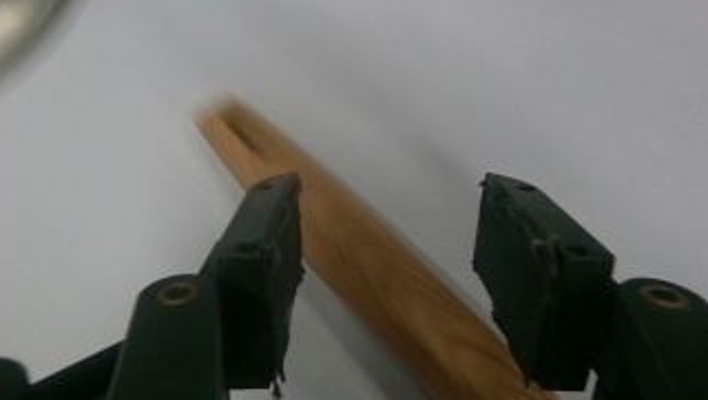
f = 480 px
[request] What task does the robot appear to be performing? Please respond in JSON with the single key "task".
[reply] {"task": "grasping or releasing a long wooden object"}
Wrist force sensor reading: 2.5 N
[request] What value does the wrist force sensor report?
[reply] The wrist force sensor reports 2.5 N.
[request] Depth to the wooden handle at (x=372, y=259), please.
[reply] approx. 0.129 m
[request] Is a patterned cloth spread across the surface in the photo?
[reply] No, it is not.
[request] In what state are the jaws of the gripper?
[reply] Open
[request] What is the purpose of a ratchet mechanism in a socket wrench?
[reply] It allows the wrench to turn a fastener in one direction while swinging back freely in the other.
